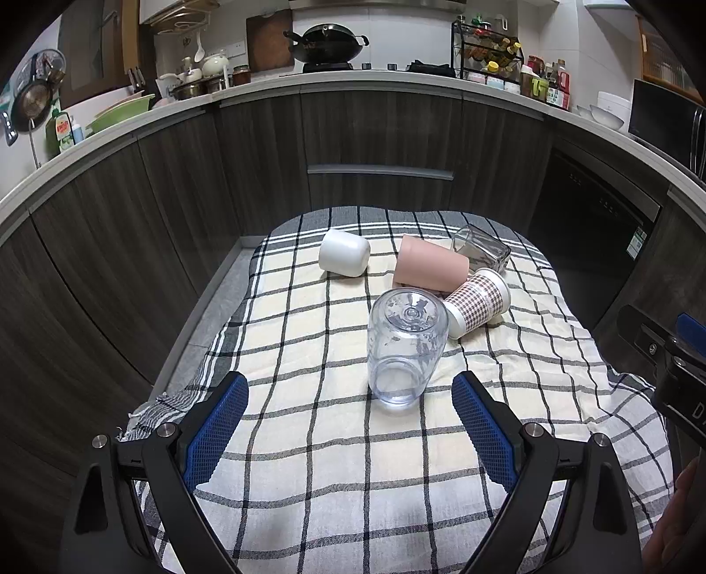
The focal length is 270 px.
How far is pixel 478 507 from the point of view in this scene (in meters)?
0.19

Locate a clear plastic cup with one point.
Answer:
[404,347]

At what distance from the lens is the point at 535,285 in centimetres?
41.2

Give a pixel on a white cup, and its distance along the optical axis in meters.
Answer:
[345,253], 0.393 meters

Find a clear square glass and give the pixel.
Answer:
(481, 248)

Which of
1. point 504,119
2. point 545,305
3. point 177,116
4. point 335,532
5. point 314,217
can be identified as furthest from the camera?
point 504,119

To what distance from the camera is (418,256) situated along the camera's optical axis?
36.7 centimetres

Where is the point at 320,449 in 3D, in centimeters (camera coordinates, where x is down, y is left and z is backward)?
(15.1, 3.1, -24.5)

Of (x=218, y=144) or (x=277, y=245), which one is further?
(x=218, y=144)

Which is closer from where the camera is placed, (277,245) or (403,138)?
(277,245)

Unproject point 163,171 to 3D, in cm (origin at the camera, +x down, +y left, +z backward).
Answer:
(-41.1, 59.9, -64.6)

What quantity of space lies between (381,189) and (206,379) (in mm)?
971

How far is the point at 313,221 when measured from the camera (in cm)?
56.2

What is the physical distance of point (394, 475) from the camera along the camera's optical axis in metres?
0.22

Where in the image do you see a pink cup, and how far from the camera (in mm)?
[430, 270], 368 mm

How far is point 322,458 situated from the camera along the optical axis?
237 mm

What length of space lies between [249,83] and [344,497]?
1168 millimetres

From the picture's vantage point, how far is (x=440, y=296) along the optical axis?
0.40 m

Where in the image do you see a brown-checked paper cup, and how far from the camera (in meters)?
[479,303], 0.314 meters

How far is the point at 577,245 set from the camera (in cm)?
67.6

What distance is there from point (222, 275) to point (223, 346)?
0.90 meters

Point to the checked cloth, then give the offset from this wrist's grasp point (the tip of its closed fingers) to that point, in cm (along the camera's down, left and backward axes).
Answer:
(336,451), offset (11.8, 1.4, -11.3)

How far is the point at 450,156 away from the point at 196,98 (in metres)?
0.99
